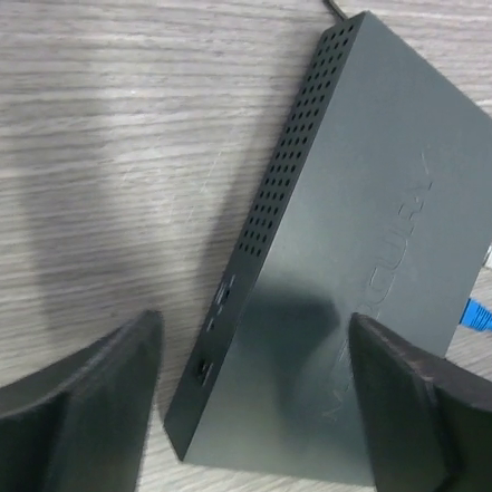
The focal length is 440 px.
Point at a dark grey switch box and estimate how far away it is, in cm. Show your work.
Location: (391, 175)
Opposite edges: (269, 472), (434, 69)
Size in pixels = √((434 - 269)² + (472 - 69)²) = 435 px
Real size ≈ 15.5 cm
Depth = focal length × real size / size in pixels = 440 × 15.5 / 435 = 15.7 cm
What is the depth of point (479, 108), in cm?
16.6
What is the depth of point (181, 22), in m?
0.14
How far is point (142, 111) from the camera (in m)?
0.14
